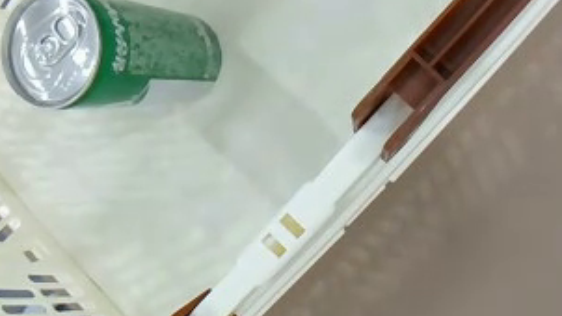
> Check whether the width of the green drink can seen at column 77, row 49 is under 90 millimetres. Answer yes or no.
yes
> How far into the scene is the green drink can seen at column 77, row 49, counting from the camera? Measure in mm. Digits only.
265
